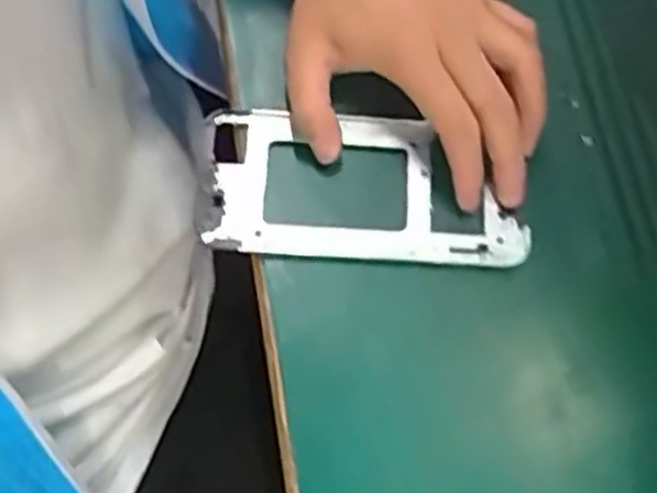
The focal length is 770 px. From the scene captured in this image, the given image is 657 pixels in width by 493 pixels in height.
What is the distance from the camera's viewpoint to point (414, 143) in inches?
15.21

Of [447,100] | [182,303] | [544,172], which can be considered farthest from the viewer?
[182,303]

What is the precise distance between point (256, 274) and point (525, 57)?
163 mm

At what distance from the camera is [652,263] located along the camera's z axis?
37.6 centimetres

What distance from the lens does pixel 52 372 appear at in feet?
1.357

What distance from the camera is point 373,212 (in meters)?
0.375

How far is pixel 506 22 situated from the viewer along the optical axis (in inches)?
14.78

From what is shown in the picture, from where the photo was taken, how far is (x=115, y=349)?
43.8cm

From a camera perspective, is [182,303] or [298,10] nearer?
[298,10]

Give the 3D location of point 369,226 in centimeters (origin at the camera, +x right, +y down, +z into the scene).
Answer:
(2.0, -1.0, 37.4)

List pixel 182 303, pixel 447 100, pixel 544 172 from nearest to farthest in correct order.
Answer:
pixel 447 100, pixel 544 172, pixel 182 303

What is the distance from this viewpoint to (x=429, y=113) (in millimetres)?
366

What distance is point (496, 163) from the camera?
0.369 metres

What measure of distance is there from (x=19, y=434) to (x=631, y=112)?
343mm

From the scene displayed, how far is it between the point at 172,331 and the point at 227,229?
0.125 m

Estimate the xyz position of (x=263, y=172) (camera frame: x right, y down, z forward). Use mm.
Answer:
(-32, -36, 380)

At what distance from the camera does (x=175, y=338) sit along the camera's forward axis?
47.0 centimetres

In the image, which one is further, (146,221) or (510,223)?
(146,221)

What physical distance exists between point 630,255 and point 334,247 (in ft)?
0.481

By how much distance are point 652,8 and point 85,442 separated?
0.411 metres

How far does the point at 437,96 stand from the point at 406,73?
19 millimetres

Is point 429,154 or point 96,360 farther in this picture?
point 96,360

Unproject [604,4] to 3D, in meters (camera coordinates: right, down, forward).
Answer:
(0.156, -0.136, 0.438)
